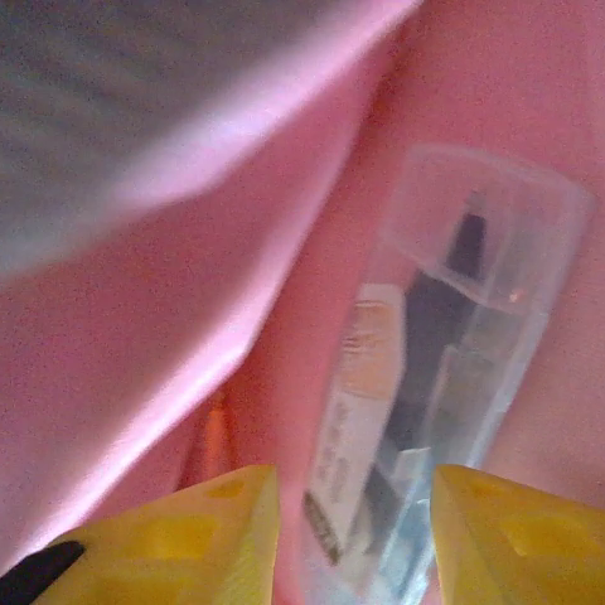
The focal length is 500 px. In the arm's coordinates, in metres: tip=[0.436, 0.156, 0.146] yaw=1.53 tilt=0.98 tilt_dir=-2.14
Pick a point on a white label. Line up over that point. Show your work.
White label: pixel (368, 372)
Going straight down, the gripper lands at: (427, 467)
Offset right in the image ≈ -0.018 m
Offset up in the image ≈ 0.018 m
Image right, in the arm's axes = (cos(yaw), sin(yaw)) = (cos(1.53), sin(1.53)) = (0.041, 0.999)
Image up, in the arm's axes = (-sin(yaw), cos(yaw)) = (-0.999, 0.041)
Move = offset right × image right + offset up × image up = -0.018 × (0.041, 0.999) + 0.018 × (-0.999, 0.041) = (-0.019, -0.017) m
New position = tip + move = (0.436, 0.156) + (-0.019, -0.017) = (0.417, 0.139) m
Length of the move = √((-0.019)² + (-0.017)²) = 0.025 m
Lined up before moving (within 0.02 m)? 0.025 ≥ 0.02, so no
